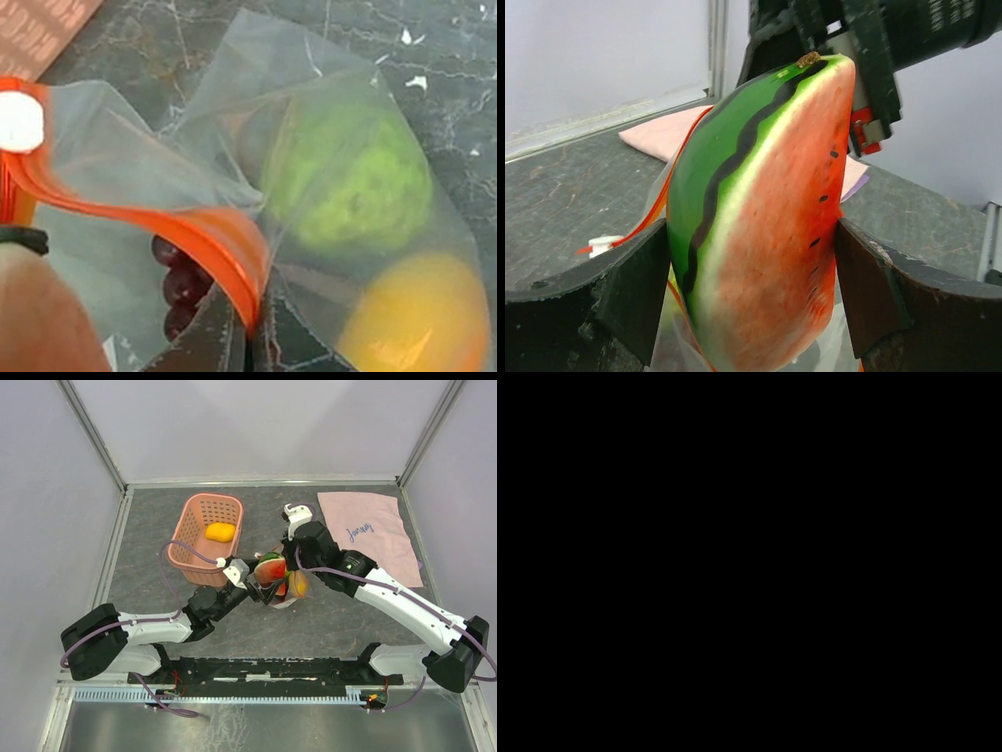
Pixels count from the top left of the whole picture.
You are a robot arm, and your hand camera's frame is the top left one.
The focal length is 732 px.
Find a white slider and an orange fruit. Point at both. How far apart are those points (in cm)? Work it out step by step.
White slider: at (10, 126), depth ≈ 16.0 cm
Orange fruit: at (419, 326), depth ≈ 33.9 cm
Offset in the image plane ≈ 15.0 cm
Depth offset = 33.9 - 16.0 = 17.9 cm
Distance = √(offset in the image plane² + depth offset²) = √(15.0² + 17.9²) = 23.4 cm
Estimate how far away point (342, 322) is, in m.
0.344
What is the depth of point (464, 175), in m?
0.371
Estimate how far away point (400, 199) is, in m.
0.361
